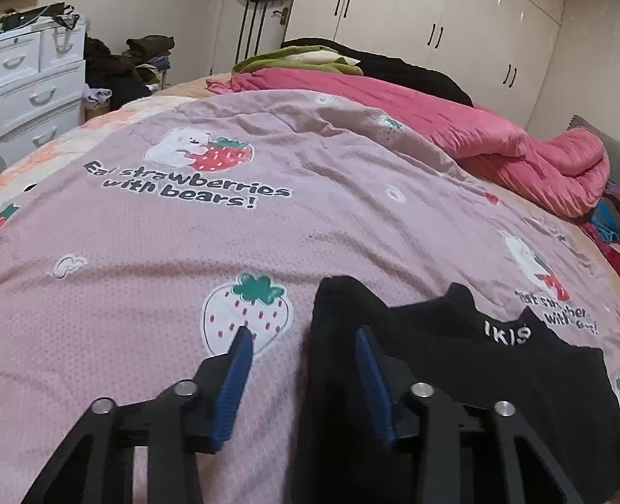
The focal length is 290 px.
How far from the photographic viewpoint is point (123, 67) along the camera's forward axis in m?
1.03

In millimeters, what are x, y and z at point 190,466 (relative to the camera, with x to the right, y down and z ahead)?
(-27, 48, 48)

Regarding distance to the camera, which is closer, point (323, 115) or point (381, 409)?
point (381, 409)

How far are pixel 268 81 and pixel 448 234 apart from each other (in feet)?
2.14

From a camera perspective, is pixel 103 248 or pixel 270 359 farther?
pixel 103 248

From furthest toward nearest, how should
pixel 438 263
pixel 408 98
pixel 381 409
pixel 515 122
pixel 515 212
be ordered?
1. pixel 515 122
2. pixel 408 98
3. pixel 515 212
4. pixel 438 263
5. pixel 381 409

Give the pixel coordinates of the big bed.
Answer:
(116, 229)

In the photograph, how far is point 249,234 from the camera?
0.833ft

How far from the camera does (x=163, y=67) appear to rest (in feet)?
4.89

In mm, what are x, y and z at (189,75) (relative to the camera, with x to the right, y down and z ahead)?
(-1247, -1891, 2437)

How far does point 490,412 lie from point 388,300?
0.18 m

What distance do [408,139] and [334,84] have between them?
0.30m

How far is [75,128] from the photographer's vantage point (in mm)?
398

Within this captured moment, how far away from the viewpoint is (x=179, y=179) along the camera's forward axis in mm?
297

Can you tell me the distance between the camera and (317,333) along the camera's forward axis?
17.1 cm

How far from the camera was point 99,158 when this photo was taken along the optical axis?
0.30 m

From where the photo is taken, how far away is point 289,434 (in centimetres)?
13.6

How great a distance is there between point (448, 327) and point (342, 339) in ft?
0.37
